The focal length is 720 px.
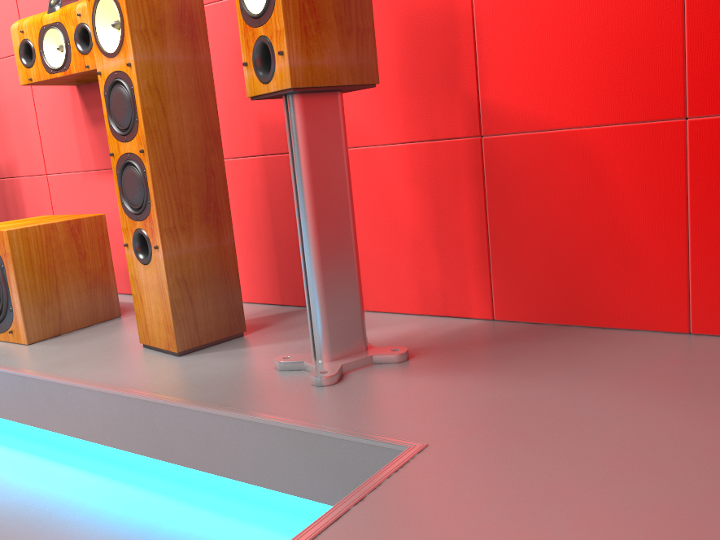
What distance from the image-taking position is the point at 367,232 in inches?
85.2

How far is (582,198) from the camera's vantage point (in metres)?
1.77

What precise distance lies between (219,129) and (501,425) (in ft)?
3.77

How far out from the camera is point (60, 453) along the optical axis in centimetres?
201

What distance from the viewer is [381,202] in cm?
211

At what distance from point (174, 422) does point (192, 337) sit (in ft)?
1.31

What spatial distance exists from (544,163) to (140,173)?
3.39ft

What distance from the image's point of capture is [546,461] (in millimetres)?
1140

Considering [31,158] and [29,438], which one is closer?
[29,438]

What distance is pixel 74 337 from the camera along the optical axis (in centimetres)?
228

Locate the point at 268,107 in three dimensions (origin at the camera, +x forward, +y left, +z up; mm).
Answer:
(2282, 291, 514)

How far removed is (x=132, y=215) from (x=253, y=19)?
2.23ft

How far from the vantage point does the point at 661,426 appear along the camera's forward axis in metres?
1.22

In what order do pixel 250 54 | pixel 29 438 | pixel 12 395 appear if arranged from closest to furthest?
pixel 250 54 < pixel 12 395 < pixel 29 438

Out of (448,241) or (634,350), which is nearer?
(634,350)

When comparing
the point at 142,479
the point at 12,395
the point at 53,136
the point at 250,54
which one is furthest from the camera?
the point at 53,136

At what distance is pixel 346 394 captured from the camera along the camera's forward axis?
60.0 inches

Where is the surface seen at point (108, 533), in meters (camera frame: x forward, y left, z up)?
(1.55, 0.54, -0.56)

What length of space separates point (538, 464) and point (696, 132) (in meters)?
0.90

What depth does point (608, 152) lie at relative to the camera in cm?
172

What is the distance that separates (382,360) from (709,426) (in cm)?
73

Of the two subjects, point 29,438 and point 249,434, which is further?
point 29,438

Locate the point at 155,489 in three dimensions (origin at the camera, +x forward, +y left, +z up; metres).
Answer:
(1.73, 0.49, -0.53)
